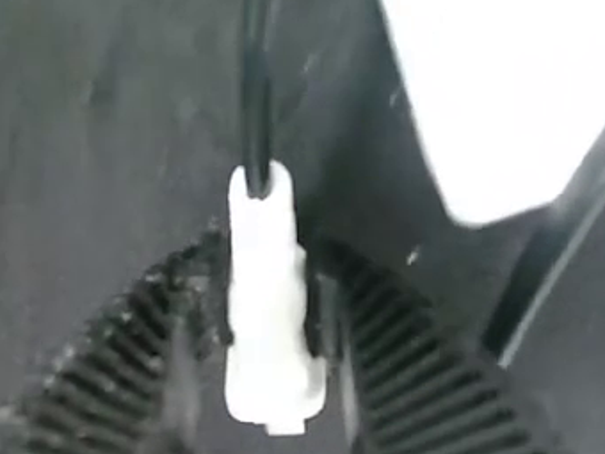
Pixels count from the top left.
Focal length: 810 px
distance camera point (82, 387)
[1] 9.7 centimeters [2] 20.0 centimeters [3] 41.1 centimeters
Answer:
[1]
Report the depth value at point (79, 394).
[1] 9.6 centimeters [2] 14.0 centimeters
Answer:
[1]
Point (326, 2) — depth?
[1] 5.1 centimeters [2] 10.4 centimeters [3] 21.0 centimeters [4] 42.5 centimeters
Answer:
[2]
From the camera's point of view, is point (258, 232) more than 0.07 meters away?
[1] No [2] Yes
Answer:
[2]
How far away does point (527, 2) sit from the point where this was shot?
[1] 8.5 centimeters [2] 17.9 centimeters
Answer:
[1]
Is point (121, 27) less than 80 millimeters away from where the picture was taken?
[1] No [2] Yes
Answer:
[1]
